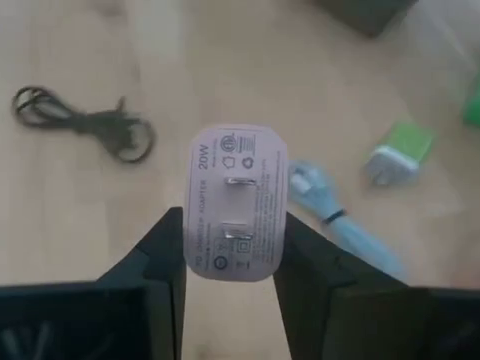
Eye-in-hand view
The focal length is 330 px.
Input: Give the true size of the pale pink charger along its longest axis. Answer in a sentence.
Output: In the real world, the longest dimension of the pale pink charger is about 4.4 centimetres.
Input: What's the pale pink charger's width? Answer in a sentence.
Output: A grasp on the pale pink charger requires a jaw opening of about 2.7 centimetres.
